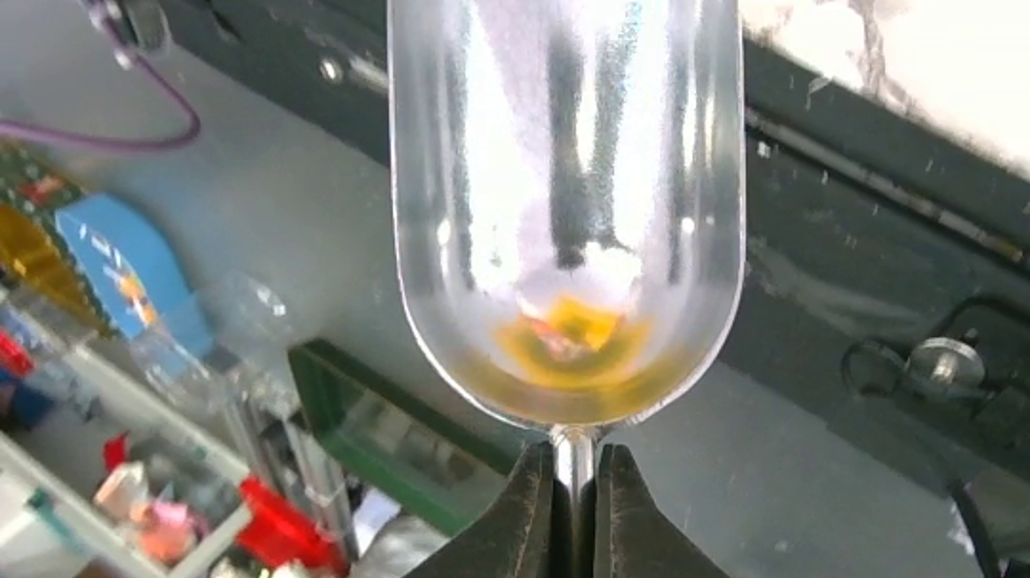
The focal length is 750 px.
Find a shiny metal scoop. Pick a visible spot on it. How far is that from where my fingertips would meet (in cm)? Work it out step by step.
Where the fingertips would meet: pixel (584, 456), depth ~ 14.9 cm
Shiny metal scoop: pixel (565, 29), depth ~ 12.8 cm
Forward = object depth - fingertip depth = 12.8 - 14.9 = -2.1 cm
Right of the fingertips ~ -0.2 cm
Down from the fingertips ~ -7.6 cm
Distance = sqrt(forward**2 + right**2 + down**2) = sqrt((-2.1)**2 + (-0.2)**2 + (-7.6)**2) = 7.9 cm
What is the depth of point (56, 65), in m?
0.56
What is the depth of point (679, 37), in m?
0.13
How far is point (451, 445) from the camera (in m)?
0.58
